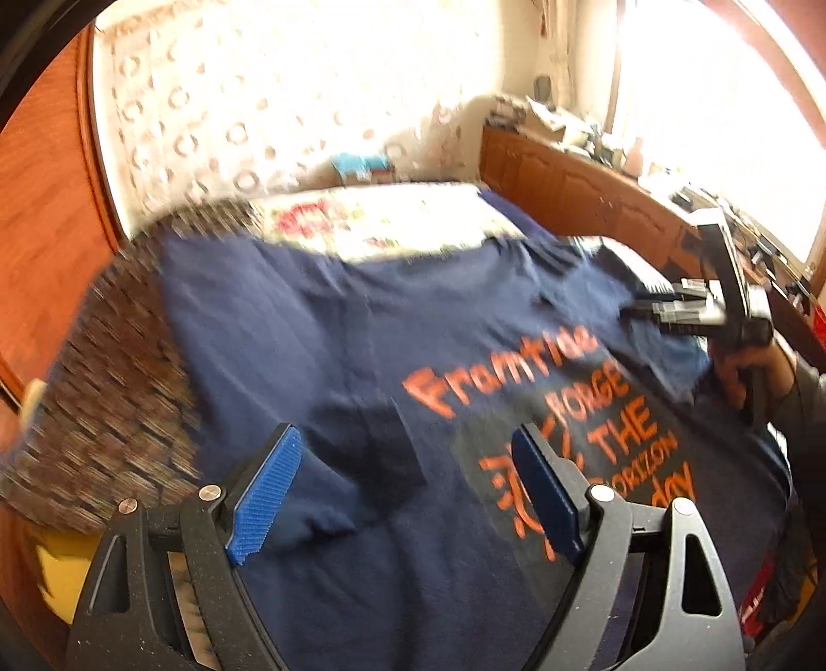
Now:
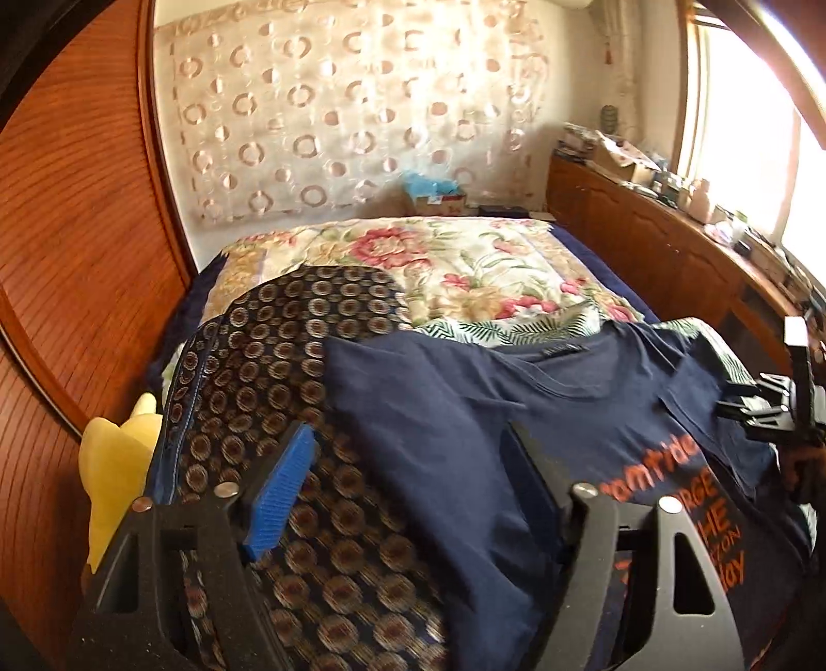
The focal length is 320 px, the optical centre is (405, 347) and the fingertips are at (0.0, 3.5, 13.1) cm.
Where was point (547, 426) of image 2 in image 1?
[397, 320]
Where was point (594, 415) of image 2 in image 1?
[458, 311]
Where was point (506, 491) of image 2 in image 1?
[336, 374]
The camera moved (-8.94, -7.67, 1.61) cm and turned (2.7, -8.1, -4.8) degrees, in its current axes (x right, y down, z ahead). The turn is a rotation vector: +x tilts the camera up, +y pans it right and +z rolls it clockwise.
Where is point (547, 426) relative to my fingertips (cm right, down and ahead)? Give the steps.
Same point in image 1: (397, 320)
Lens distortion: too large to triangulate
Estimated depth ≈ 24.6 cm
Right of the camera ≈ 12.0 cm
Down from the camera ≈ 6.6 cm
Offset = (right, down, depth) - fingertips = (12.0, 6.6, 24.6) - (0.0, 3.5, 13.1) = (12.0, 3.1, 11.5) cm
Would closing now pinch that exact spot? no
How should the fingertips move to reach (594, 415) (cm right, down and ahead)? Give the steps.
Same point in image 1: (458, 311)
Lens distortion: too large to triangulate
Estimated depth ≈ 25.1 cm
Right of the camera ≈ 17.2 cm
Down from the camera ≈ 6.2 cm
Offset = (right, down, depth) - fingertips = (17.2, 6.2, 25.1) - (0.0, 3.5, 13.1) = (17.2, 2.7, 12.0) cm
Would closing now pinch that exact spot? no
